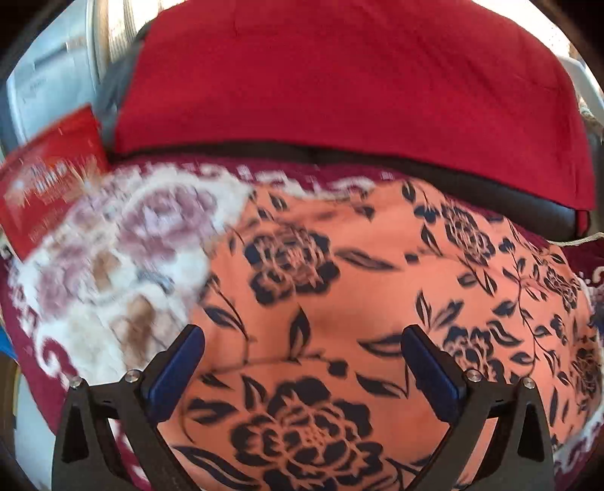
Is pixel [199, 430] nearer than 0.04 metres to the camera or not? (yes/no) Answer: no
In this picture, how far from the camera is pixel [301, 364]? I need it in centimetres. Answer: 11.8 centimetres from the camera.
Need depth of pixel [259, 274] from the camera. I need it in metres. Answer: Approximately 0.165 metres.
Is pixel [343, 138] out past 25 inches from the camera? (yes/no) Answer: no
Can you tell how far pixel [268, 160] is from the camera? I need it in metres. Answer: Around 0.342 metres.
